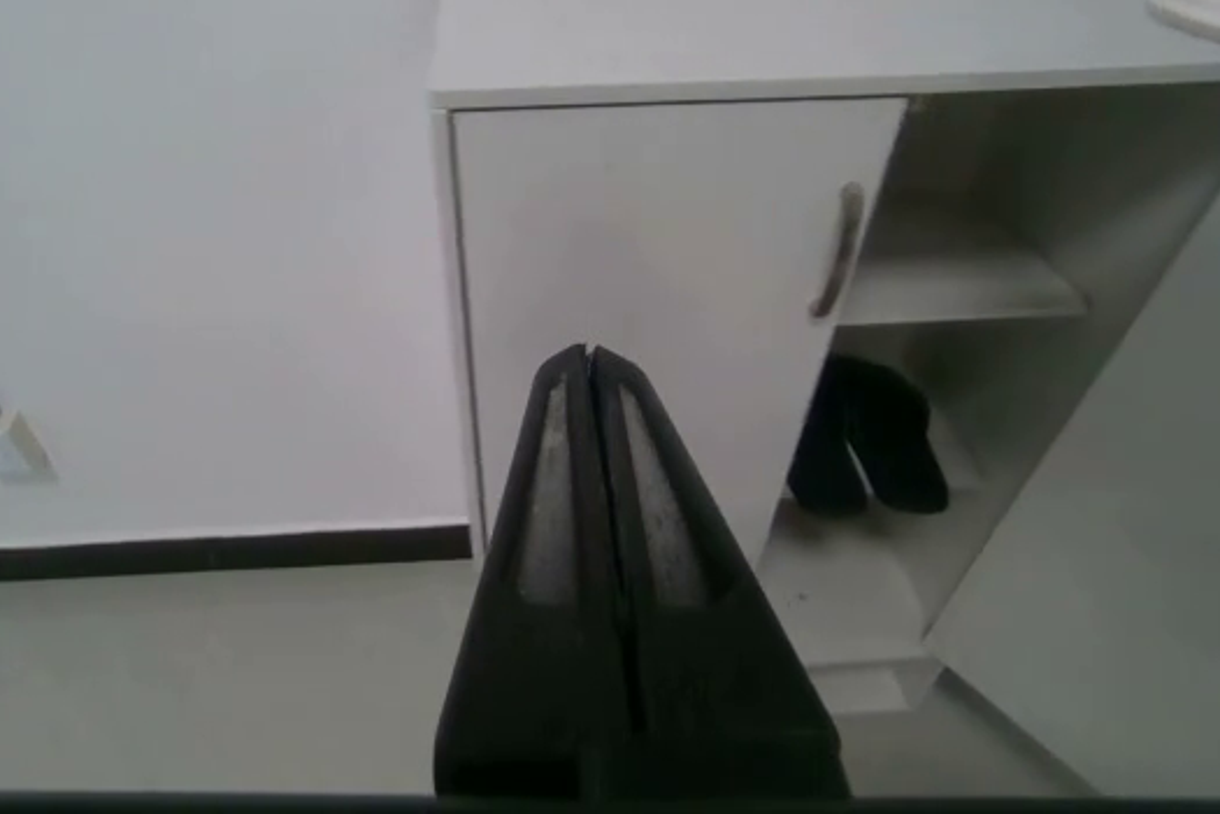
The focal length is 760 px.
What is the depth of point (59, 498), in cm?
109.8
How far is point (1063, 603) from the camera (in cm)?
76.8
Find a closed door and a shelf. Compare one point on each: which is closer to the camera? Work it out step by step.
Closed door: at (647, 280), depth ≈ 52.9 cm
Shelf: at (949, 280), depth ≈ 70.6 cm
Depths: 52.9 < 70.6
Closer to the camera: closed door
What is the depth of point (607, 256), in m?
0.513
